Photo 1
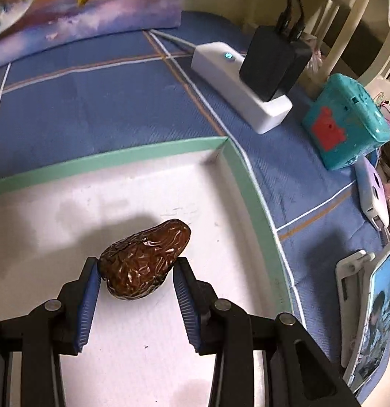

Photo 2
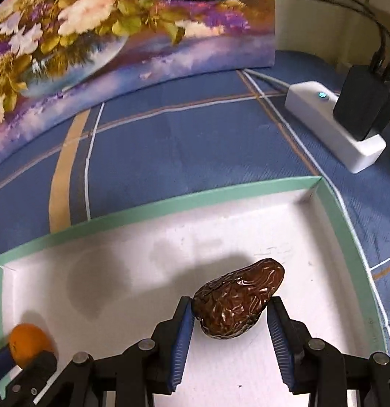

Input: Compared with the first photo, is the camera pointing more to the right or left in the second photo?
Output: Left.
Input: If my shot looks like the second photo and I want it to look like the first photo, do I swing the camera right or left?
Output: Right.
